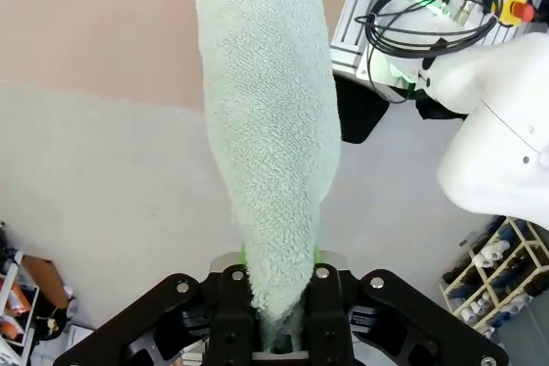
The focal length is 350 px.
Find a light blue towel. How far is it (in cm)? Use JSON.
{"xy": [270, 97], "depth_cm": 14.0}
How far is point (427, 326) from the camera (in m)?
0.082
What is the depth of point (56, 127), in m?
1.501
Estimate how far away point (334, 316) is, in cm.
8.7
